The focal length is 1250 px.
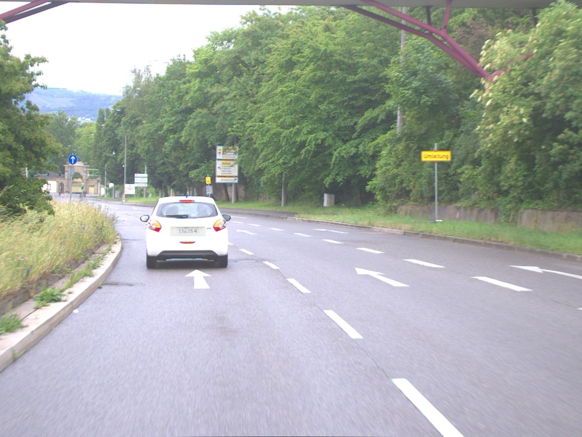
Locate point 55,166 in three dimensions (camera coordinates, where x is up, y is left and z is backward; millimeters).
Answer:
(997, 4581, -24162)

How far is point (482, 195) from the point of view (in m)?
45.3

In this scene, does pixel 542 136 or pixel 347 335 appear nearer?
pixel 347 335

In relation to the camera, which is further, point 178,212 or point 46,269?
point 178,212

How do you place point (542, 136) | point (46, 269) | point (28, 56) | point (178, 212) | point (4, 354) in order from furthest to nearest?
point (542, 136), point (178, 212), point (28, 56), point (46, 269), point (4, 354)

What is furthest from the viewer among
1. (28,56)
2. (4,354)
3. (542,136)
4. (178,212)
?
(542,136)

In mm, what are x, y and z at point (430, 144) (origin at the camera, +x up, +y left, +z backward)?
(2971, -5580, -50083)

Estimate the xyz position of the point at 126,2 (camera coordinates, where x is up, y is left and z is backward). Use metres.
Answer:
(7.51, 5.76, -43.49)

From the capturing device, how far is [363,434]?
8.02 metres

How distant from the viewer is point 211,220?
80.2 ft

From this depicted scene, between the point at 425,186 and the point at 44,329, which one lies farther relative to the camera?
the point at 425,186

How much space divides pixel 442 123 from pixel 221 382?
1555 inches

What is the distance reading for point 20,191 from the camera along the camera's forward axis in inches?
902

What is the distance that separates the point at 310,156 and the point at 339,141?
2.19 metres

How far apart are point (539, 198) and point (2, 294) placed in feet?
87.7

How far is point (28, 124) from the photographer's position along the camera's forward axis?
74.7 feet

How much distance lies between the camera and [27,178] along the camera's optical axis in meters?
23.1

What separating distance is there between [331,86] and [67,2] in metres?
29.2

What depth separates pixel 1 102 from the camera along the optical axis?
22.4 m

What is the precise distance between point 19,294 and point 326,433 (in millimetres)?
7751

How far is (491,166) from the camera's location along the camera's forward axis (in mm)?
43560

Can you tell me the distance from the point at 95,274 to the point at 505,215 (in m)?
22.7

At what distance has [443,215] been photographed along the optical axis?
158ft
